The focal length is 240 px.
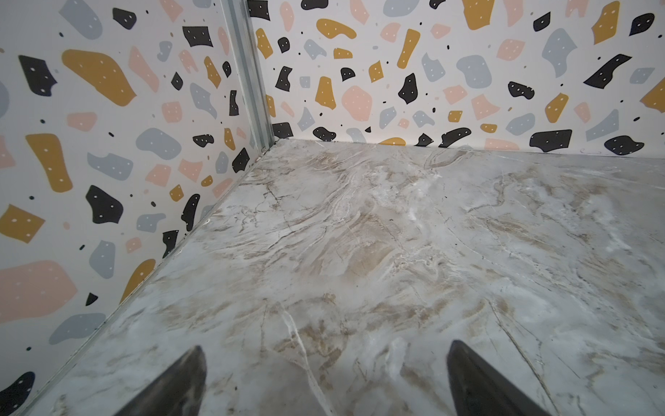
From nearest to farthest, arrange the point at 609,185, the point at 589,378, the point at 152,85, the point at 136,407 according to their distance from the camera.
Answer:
1. the point at 136,407
2. the point at 589,378
3. the point at 152,85
4. the point at 609,185

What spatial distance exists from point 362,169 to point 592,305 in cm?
28.5

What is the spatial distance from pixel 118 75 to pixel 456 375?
1.276 ft

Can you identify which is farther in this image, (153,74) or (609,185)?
(609,185)

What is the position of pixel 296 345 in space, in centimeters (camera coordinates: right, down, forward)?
(-2.9, 10.4, 19.2)

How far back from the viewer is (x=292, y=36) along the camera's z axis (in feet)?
1.43

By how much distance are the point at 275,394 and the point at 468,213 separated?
0.27 metres

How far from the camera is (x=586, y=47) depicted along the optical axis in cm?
36.6

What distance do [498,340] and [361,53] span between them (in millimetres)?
422

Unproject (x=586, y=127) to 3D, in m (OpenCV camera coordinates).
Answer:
(0.408, -0.119, 0.413)

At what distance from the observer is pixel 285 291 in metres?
0.23

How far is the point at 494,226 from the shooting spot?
0.932 ft

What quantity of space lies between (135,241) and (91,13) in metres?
0.23

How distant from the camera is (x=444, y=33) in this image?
39.1cm

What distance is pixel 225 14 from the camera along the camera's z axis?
41.2cm

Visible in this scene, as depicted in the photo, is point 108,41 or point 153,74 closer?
point 108,41

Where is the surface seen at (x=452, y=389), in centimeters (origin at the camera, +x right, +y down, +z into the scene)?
(4.5, 6.3, 8.9)

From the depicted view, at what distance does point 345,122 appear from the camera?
496 millimetres

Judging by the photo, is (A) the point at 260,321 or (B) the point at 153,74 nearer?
(A) the point at 260,321

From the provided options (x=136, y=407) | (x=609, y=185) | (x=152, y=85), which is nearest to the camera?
(x=136, y=407)

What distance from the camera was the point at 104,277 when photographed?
26.2 centimetres

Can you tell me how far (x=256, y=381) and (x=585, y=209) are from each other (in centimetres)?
39.4

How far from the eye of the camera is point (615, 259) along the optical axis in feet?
0.80
